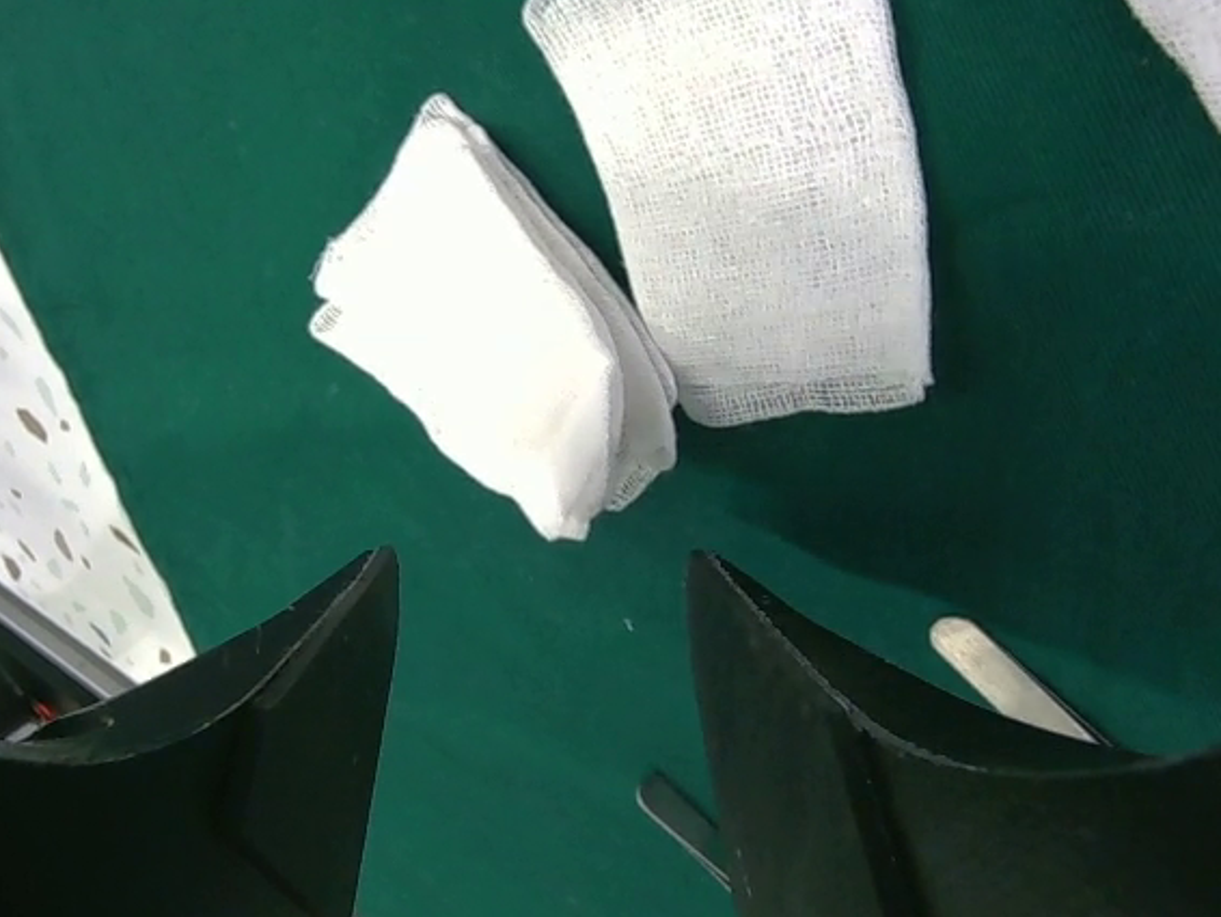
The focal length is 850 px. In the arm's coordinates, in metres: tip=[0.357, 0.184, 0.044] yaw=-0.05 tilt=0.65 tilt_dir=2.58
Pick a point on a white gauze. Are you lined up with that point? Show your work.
White gauze: pixel (725, 67)
Where the gripper would land if lowered vertically: (589, 522)
Gap right in the picture ≈ 0.014 m
Gap up in the picture ≈ 0.079 m
Picture right, in the arm's axes = (cos(yaw), sin(yaw)) = (cos(-0.05), sin(-0.05)) = (0.999, -0.050)
Picture up, in the arm's axes = (-sin(yaw), cos(yaw)) = (0.050, 0.999)
Move = gap right × picture right + gap up × picture up = 0.014 × (0.999, -0.050) + 0.079 × (0.050, 0.999) = (0.018, 0.078) m
Target = tip + move = (0.357, 0.184) + (0.018, 0.078) = (0.375, 0.262) m
Length of the move = √(0.018² + 0.078²) = 0.080 m
Lined up (within 0.02 m)? 0.080 ≥ 0.02, so no
